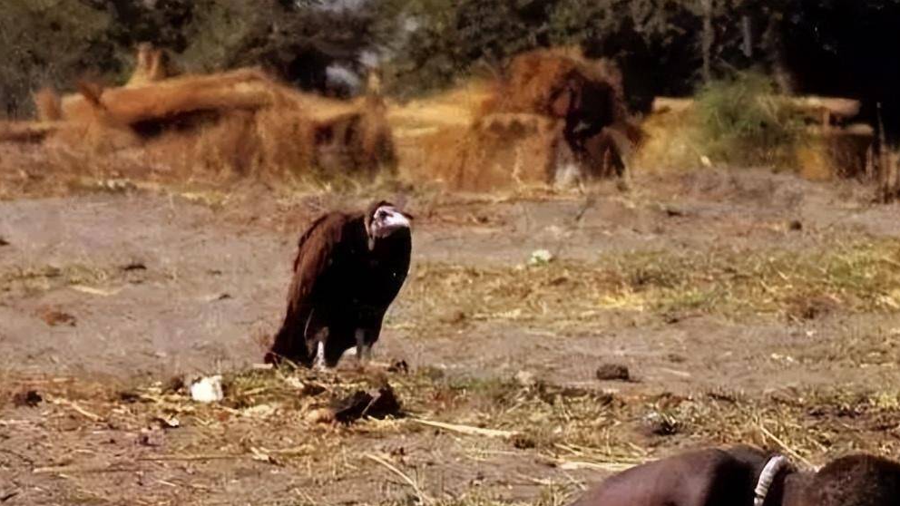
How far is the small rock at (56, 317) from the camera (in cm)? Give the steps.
Edge pixels: (41, 318), (76, 318)
Real span ≈ 21.8 cm
Apparent span = 76 - 41 = 35 px
Focal length ≈ 1820 px
Distance from the camera = focal length · real span / apparent span = 1820 · 21.8 / 35 = 1133.6 cm
